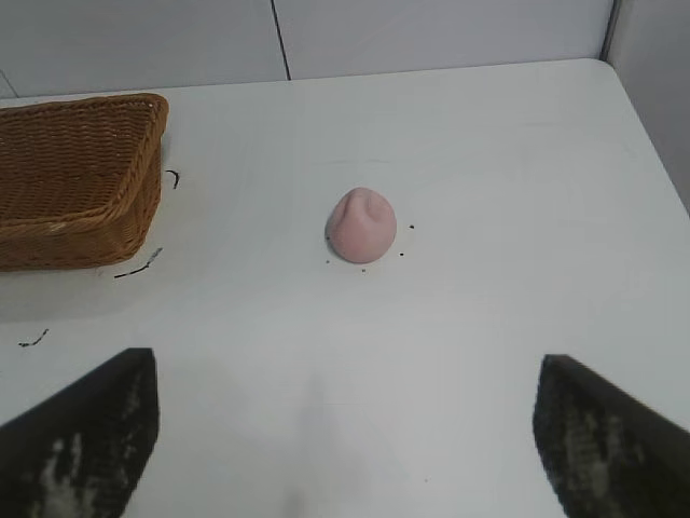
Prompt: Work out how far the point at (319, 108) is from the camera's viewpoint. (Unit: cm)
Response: Approx. 65.5 cm

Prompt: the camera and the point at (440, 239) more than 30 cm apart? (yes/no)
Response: Yes

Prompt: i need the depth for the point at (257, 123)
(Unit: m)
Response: Approx. 0.645 m

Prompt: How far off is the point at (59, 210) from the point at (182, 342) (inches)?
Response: Approx. 8.6 in

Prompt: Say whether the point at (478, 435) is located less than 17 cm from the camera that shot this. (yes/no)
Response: No

